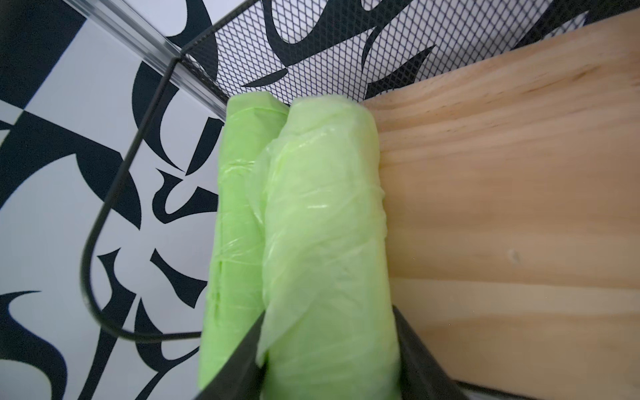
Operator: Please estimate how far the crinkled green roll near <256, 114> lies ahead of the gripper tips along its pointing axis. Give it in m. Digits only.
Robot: 0.087
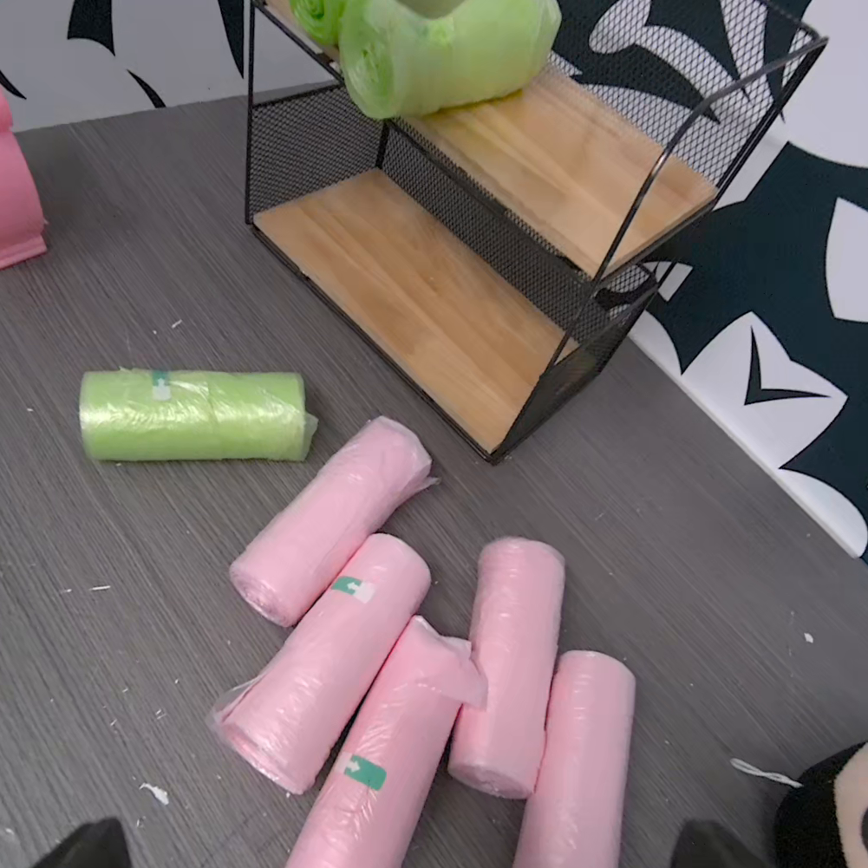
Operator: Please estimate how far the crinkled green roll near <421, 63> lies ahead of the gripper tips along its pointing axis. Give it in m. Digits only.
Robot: 0.317
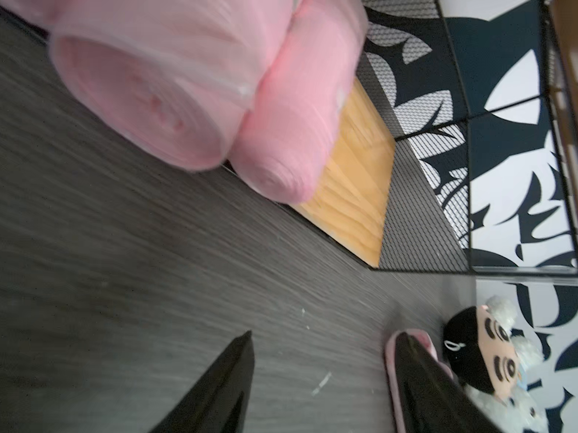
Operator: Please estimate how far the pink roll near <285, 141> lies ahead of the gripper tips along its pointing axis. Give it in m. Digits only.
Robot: 0.044
